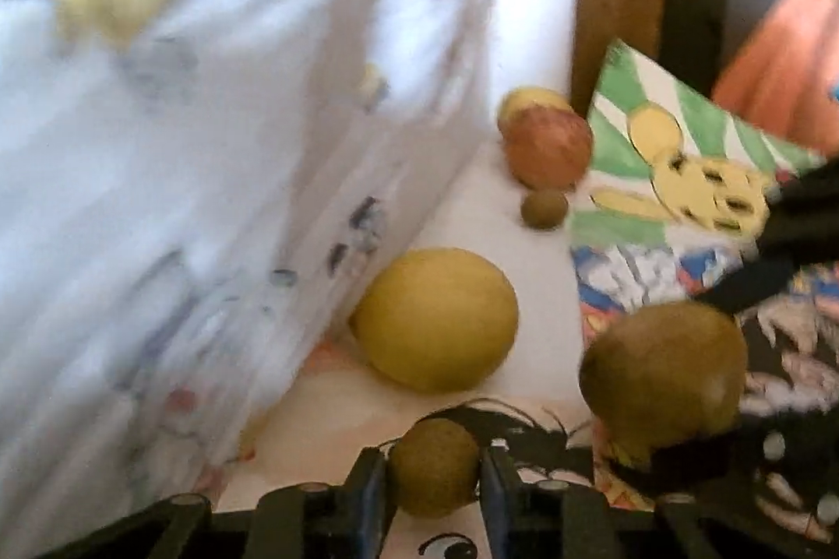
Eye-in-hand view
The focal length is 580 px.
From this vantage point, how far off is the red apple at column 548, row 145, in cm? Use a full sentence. The distance between the lens and the red apple at column 548, row 145 is 37.4 cm.
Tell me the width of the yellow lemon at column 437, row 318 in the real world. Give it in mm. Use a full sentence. The breadth of the yellow lemon at column 437, row 318 is about 56 mm.
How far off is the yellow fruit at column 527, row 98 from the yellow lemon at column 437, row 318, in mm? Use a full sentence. The yellow lemon at column 437, row 318 and the yellow fruit at column 527, row 98 sit about 287 mm from each other.
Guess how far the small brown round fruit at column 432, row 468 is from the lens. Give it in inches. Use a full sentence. The z-distance from the camera to the small brown round fruit at column 432, row 468 is 5.9 in.
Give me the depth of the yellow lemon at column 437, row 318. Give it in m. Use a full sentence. Relative to the camera, the yellow lemon at column 437, row 318 sits at a depth of 0.203 m.
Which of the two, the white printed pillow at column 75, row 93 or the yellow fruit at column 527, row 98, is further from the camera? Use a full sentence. In this photo, of the white printed pillow at column 75, row 93 and the yellow fruit at column 527, row 98, the more distant one is the yellow fruit.
